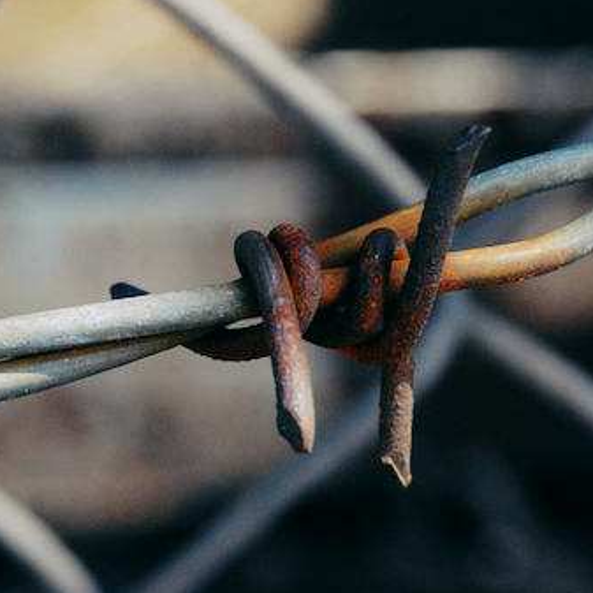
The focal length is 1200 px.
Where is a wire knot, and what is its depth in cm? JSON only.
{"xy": [351, 319], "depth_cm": 8.0}
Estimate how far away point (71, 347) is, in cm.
8.1
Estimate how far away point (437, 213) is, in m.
0.08
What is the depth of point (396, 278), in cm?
8.1
